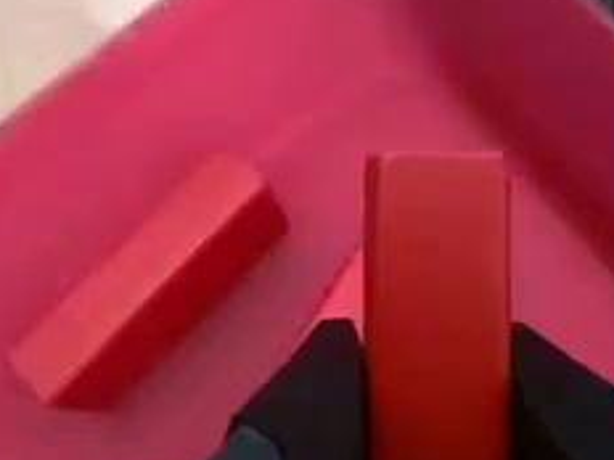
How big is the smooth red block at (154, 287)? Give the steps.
Real size ≈ 5.8 cm
Edge pixels: (43, 399), (263, 179)
Size in pixels = √((263 - 43)² + (399 - 179)²) = 311 px
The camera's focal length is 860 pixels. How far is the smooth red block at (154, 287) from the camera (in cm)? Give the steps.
Distance from the camera = focal length × real size / size in pixels = 860 × 5.8 / 311 = 16.0 cm
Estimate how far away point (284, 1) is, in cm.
16.4
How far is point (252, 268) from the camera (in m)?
0.192
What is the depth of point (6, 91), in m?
0.212
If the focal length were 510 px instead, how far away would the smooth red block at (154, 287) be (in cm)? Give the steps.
Distance from the camera = focal length × real size / size in pixels = 510 × 5.8 / 311 = 9.5 cm
